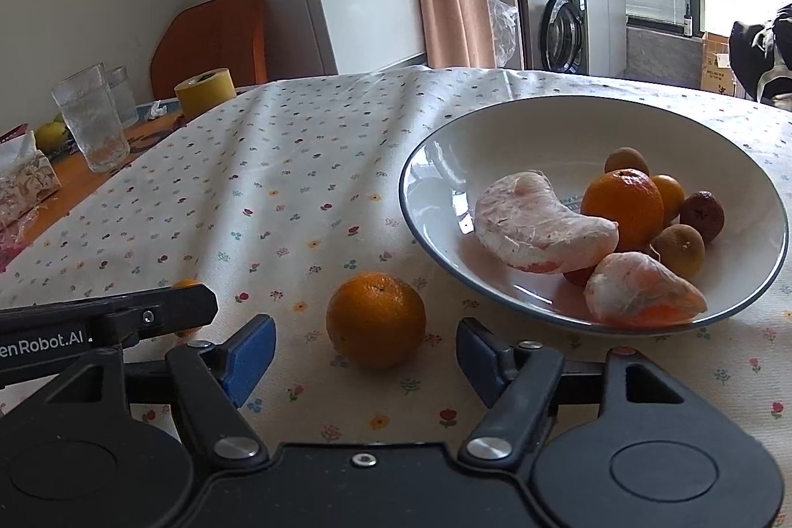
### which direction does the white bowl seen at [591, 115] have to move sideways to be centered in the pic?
left

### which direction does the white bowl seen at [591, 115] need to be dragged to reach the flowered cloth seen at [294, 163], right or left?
left

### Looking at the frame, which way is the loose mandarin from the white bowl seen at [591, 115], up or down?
down

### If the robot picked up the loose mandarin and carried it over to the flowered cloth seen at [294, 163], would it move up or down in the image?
up

